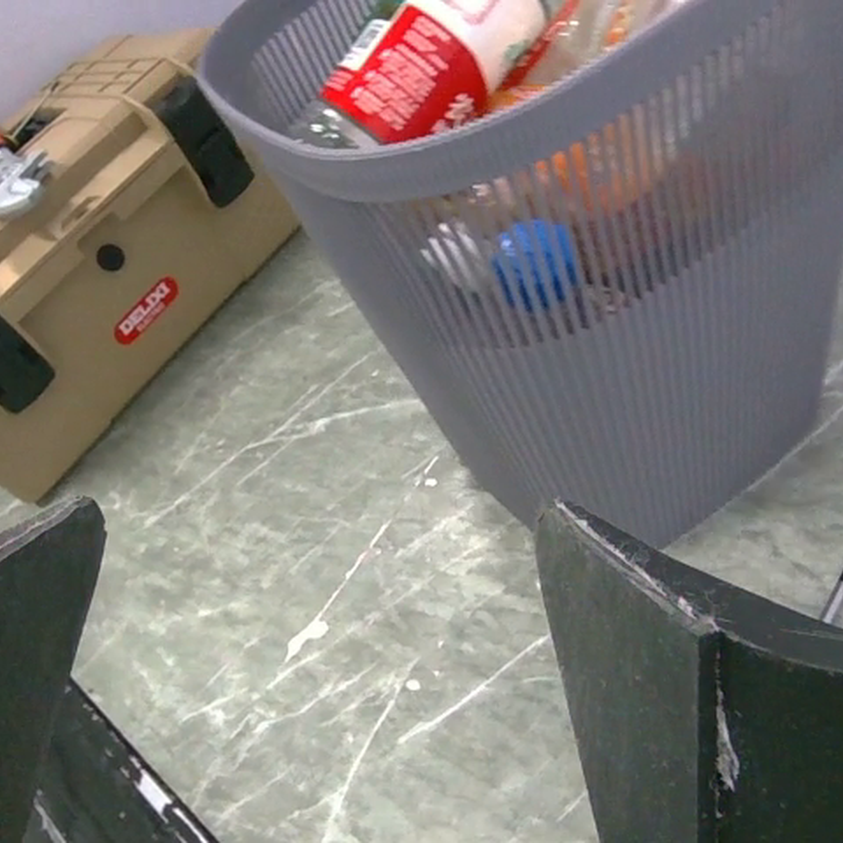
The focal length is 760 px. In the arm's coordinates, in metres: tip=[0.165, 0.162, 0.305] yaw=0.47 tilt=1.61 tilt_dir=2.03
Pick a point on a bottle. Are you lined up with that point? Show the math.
Bottle: pixel (418, 74)
Going straight down, the gripper lands: below the image
Error right in the image ≈ 0.024 m
Error up in the image ≈ 0.242 m
Image right, in the arm's axes = (cos(yaw), sin(yaw)) = (cos(0.47), sin(0.47)) = (0.892, 0.453)
Image up, in the arm's axes = (-sin(yaw), cos(yaw)) = (-0.453, 0.892)
Move = error right × image right + error up × image up = 0.024 × (0.892, 0.453) + 0.242 × (-0.453, 0.892) = (-0.088, 0.227) m
New position = tip + move = (0.165, 0.162) + (-0.088, 0.227) = (0.077, 0.389) m
Length of the move = √((-0.088)² + 0.227²) = 0.243 m
Lined up (within 0.02 m)? 0.243 ≥ 0.02, so no
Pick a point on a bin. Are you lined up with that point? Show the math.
Bin: pixel (615, 364)
Going straight down, the gripper lands: below the image
Error right in the image ≈ 0.065 m
Error up in the image ≈ 0.144 m
Image right, in the arm's axes = (cos(yaw), sin(yaw)) = (cos(0.47), sin(0.47)) = (0.892, 0.453)
Image up, in the arm's axes = (-sin(yaw), cos(yaw)) = (-0.453, 0.892)
Move = error right × image right + error up × image up = 0.065 × (0.892, 0.453) + 0.144 × (-0.453, 0.892) = (-0.007, 0.158) m
New position = tip + move = (0.165, 0.162) + (-0.007, 0.158) = (0.158, 0.320) m
Length of the move = √((-0.007)² + 0.158²) = 0.158 m
Lined up (within 0.02 m)? 0.158 ≥ 0.02, so no
